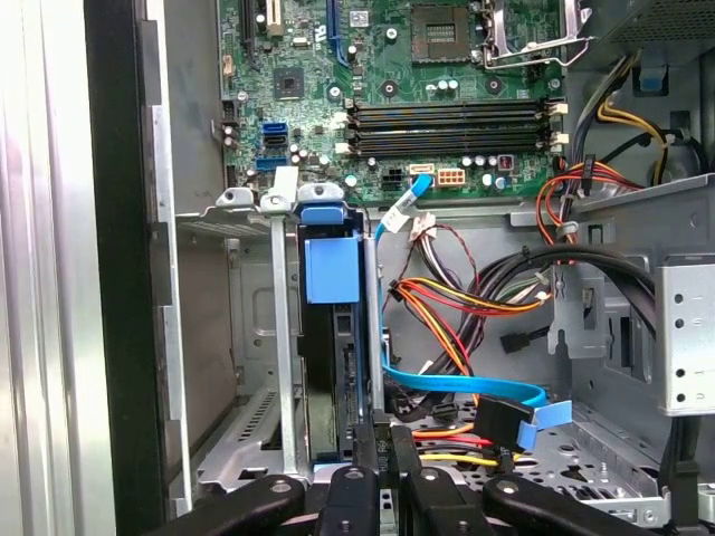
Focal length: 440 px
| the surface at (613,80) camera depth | 30.4cm |
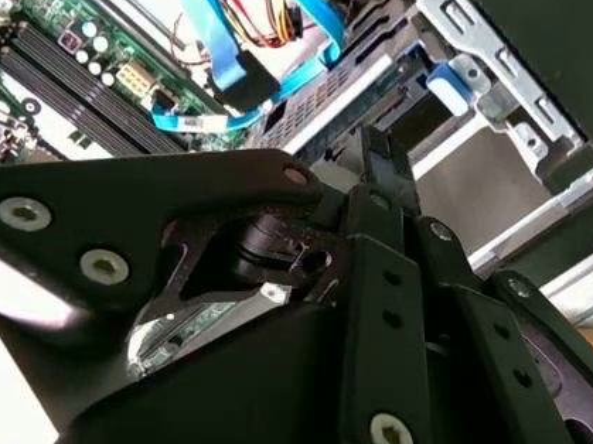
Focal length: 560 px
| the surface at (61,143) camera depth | 37.1cm |
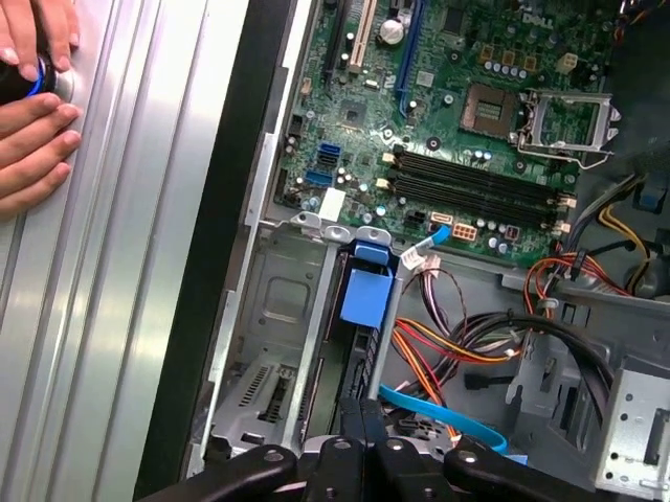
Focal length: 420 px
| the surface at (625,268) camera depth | 35.5cm |
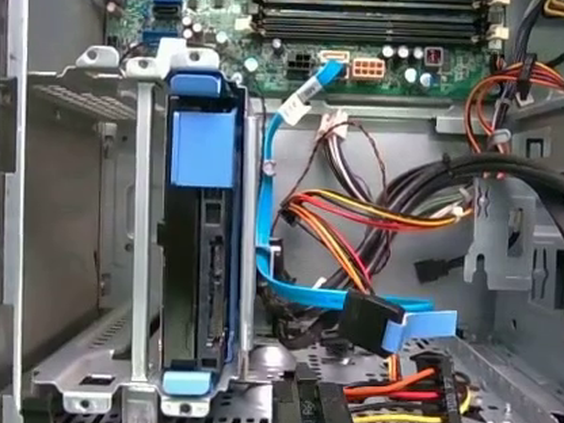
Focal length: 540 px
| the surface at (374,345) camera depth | 14.6cm |
